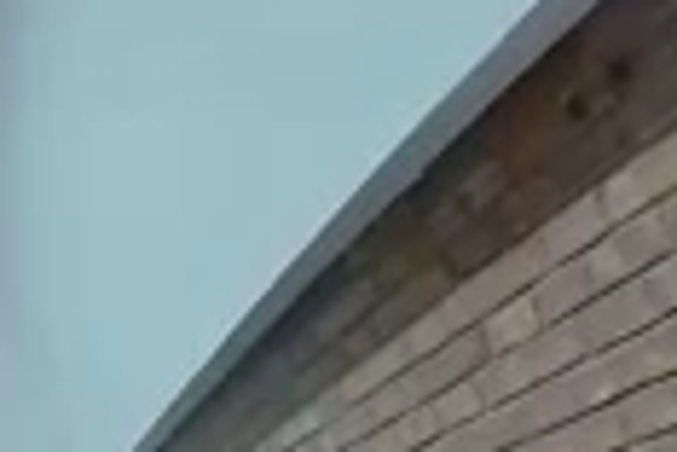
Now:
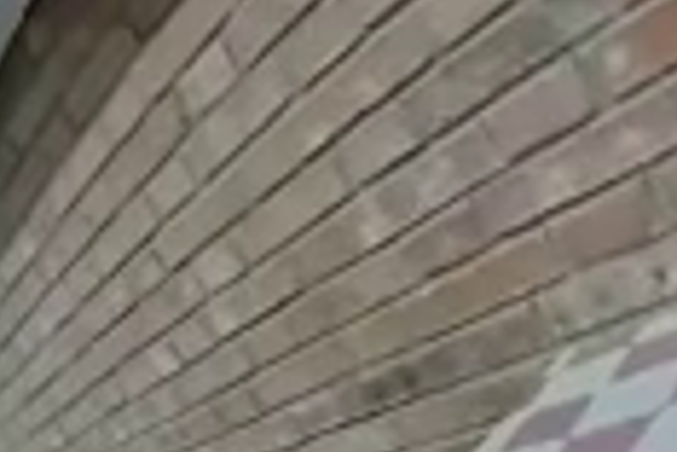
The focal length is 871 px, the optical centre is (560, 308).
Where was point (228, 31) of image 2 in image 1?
[538, 290]
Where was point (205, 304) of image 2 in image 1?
out of view
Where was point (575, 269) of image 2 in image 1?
out of view
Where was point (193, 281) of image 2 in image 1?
out of view
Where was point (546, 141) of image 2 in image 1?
out of view
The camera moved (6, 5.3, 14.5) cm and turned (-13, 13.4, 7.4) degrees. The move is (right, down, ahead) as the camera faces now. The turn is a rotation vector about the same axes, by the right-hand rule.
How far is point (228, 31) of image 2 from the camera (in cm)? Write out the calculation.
In image 1: (538, 290)
Lens distortion: too large to triangulate
Depth ≈ 88.2 cm
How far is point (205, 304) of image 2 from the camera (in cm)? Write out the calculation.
In image 1: out of view, so can't triangulate
Depth ≈ 114.6 cm
